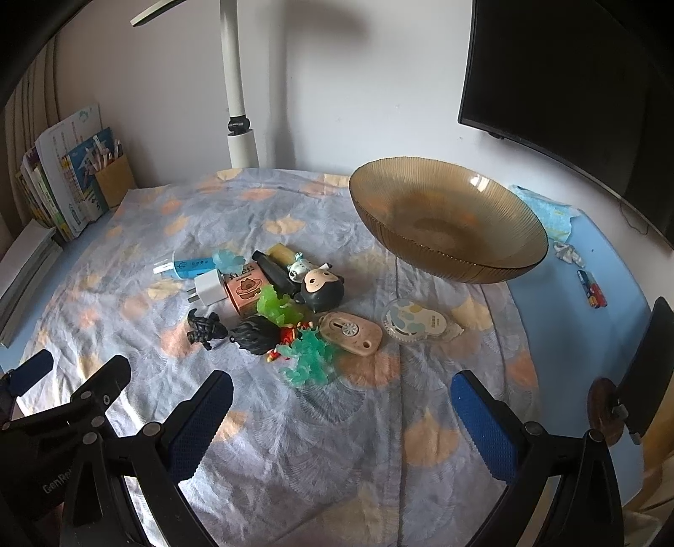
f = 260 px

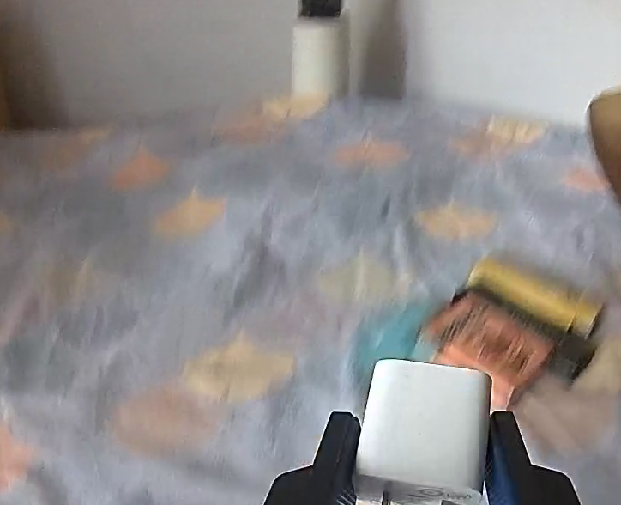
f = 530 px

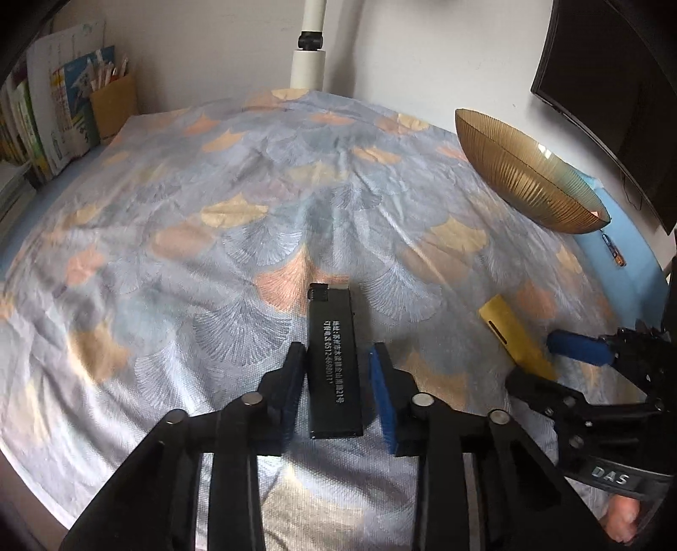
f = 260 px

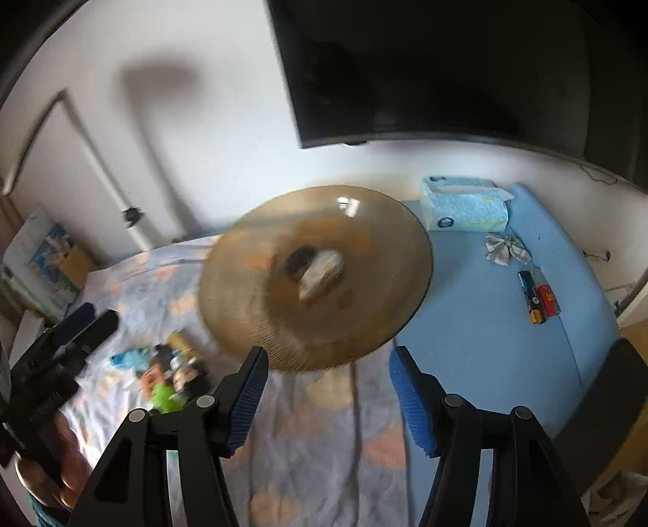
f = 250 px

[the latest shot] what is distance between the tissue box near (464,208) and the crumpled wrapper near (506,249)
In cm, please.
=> 8.5
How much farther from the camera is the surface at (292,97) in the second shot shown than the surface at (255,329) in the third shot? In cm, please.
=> 27.1
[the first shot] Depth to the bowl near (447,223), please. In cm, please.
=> 35.8
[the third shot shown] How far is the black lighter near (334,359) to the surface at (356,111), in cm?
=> 33.2
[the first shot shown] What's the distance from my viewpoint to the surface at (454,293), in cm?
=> 26.7
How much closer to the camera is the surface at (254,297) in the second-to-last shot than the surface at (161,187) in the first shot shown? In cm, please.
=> 26.7
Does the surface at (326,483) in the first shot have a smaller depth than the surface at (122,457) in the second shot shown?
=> Yes
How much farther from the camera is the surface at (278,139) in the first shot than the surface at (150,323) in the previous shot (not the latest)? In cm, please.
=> 28.3
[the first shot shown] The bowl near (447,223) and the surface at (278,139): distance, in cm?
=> 33.1
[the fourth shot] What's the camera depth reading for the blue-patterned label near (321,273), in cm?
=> 31.0
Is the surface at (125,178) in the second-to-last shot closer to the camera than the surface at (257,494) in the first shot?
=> No
